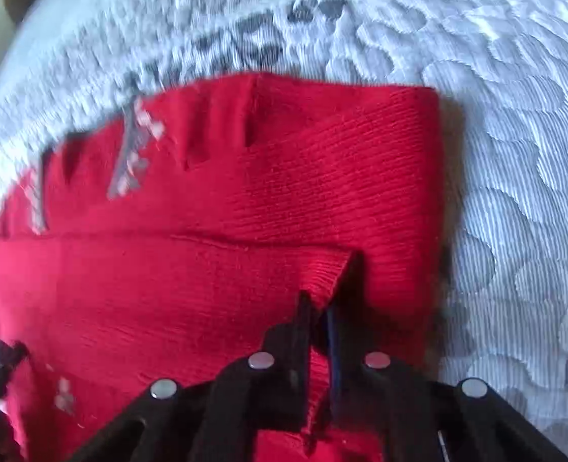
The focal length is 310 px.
Estimate depth: the spot at pixel [372, 366]. (in cm)
Roughly 7.3 cm.
Estimate depth: the spot at pixel [440, 333]. (in cm)
Roughly 10.0 cm.
Estimate depth: the spot at pixel [343, 325]. (in cm)
Roughly 9.4 cm.
Estimate depth: the spot at pixel [338, 152]. (in cm)
Roughly 11.6 cm.
Estimate depth: the spot at pixel [86, 314]. (in cm)
Roughly 17.0 cm.
Estimate depth: the spot at pixel [374, 161]. (in cm)
Roughly 10.8 cm.
Checking: how far is the spot at pixel [362, 335] from my camera right now in cm?
The camera is 8.9 cm from the spot at pixel [362, 335].
What distance is there between the spot at pixel [86, 314] and the spot at pixel [362, 335] in cm?
Close to 17.6 cm.
